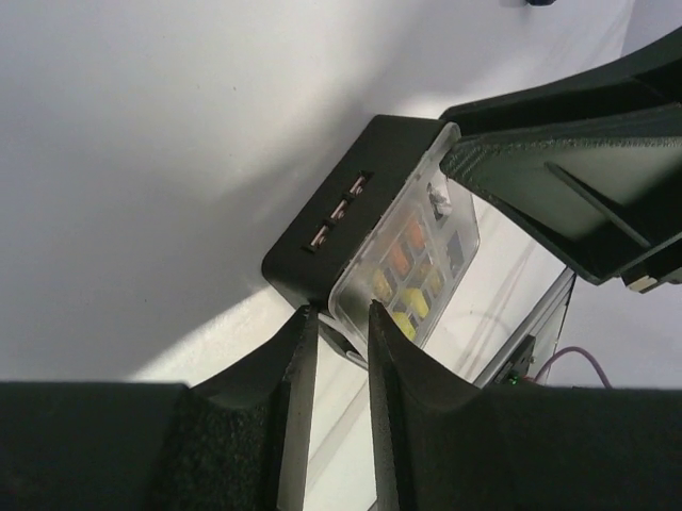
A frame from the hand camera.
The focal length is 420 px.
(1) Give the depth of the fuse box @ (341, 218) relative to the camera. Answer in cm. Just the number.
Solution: 15.4
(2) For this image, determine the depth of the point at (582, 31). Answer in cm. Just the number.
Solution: 35.1
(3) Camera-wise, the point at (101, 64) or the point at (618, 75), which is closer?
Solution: point at (101, 64)
